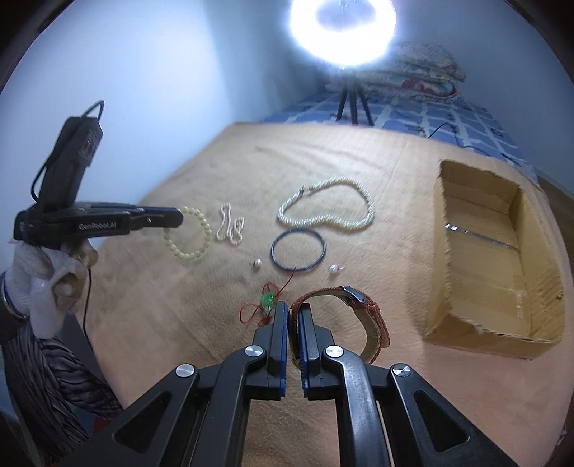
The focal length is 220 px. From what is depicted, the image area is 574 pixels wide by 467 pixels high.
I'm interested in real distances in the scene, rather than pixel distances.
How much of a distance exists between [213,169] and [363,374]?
52.9cm

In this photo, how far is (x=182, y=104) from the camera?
48.6cm

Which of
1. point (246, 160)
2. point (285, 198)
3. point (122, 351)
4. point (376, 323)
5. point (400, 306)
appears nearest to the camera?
point (376, 323)

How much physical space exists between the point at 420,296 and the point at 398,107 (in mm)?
819

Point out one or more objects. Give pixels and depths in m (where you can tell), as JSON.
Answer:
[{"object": "twisted pearl necklace", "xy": [326, 208]}, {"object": "bracelet", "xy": [188, 234]}, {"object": "small pearl strand", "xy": [229, 226]}, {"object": "blue bangle", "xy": [298, 248]}, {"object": "open cardboard box", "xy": [494, 259]}, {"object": "red wristwatch", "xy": [358, 308], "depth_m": 0.111}]

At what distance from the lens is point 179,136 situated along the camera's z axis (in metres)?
0.53

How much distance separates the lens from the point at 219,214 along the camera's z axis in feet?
1.18

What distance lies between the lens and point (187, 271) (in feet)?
0.95

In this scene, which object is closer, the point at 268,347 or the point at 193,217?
the point at 268,347

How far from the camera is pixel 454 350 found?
0.15 metres

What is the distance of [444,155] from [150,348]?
63.0 cm

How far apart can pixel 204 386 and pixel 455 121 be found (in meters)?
0.98

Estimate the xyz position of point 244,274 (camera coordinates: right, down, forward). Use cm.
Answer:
(-5.4, 3.0, 26.7)

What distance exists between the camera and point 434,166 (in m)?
0.34

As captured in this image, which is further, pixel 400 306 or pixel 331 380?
pixel 400 306

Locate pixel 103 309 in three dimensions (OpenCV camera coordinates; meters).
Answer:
(-0.323, 0.105, 0.276)

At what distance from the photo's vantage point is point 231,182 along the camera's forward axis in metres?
0.42

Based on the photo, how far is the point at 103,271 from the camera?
13.47 inches
